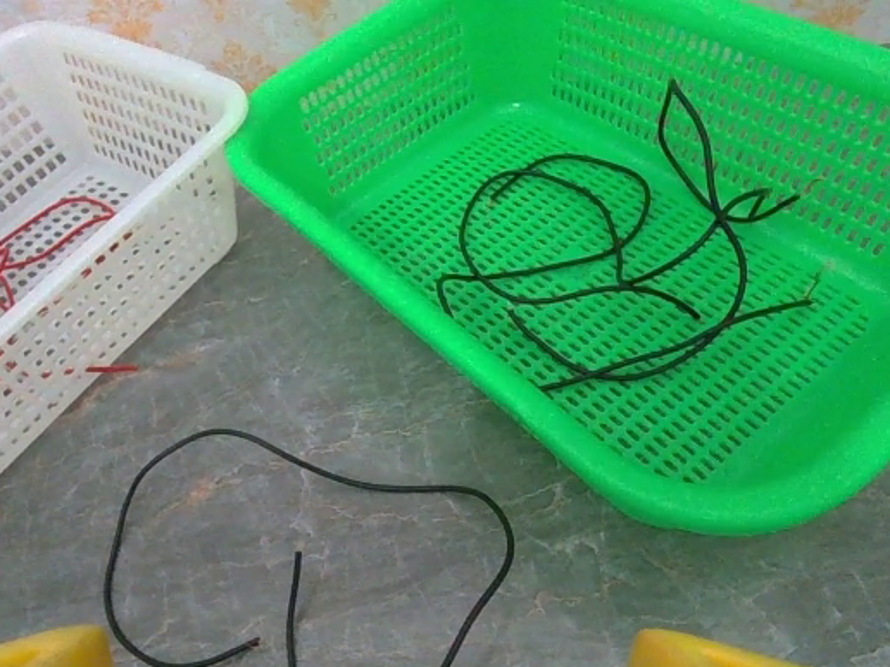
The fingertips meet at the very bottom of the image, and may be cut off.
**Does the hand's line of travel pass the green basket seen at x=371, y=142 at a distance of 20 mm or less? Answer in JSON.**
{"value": false}

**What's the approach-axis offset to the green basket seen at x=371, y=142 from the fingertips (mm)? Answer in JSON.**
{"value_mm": 428}

